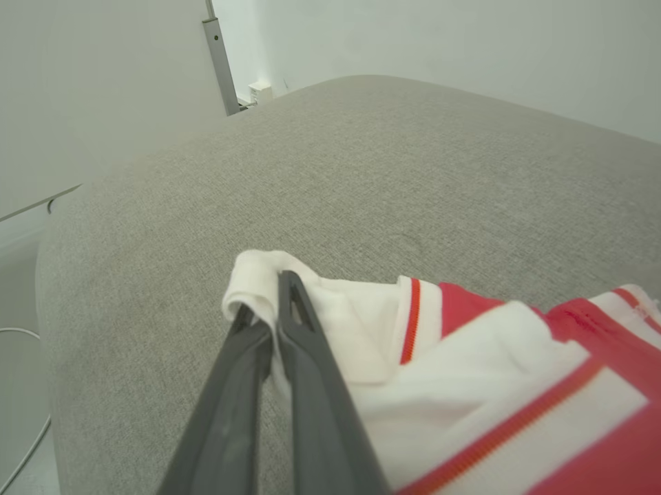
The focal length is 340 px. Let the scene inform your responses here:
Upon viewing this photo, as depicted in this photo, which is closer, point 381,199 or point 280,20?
point 381,199

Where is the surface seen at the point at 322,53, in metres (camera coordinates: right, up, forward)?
(-0.019, 0.439, 0.760)

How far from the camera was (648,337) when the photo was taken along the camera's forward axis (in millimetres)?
167

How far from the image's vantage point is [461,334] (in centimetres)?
14.9

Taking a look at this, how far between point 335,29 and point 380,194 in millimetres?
607

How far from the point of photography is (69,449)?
0.141m

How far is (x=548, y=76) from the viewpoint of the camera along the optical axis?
18.22 inches

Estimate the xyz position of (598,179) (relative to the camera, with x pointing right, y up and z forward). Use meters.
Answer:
(0.198, 0.051, 0.272)

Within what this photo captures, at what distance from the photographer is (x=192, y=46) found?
70.8cm

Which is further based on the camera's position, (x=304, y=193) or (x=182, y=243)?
(x=304, y=193)

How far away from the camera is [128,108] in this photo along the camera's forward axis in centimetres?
71.5

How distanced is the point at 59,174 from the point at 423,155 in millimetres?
767

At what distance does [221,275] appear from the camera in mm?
202

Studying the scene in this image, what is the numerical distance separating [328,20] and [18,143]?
0.687m

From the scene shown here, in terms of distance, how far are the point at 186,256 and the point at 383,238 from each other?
129mm

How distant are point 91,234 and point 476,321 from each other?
276 mm

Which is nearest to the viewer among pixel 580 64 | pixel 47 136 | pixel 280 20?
pixel 580 64

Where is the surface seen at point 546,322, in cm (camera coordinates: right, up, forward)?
(9.6, -3.4, 16.4)

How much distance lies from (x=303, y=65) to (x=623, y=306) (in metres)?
0.828

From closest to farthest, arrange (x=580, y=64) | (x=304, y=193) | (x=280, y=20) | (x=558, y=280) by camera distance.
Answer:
(x=558, y=280) < (x=304, y=193) < (x=580, y=64) < (x=280, y=20)

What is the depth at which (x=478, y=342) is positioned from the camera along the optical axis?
0.483 feet

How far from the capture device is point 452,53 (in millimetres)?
544

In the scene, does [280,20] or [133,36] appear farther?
[280,20]
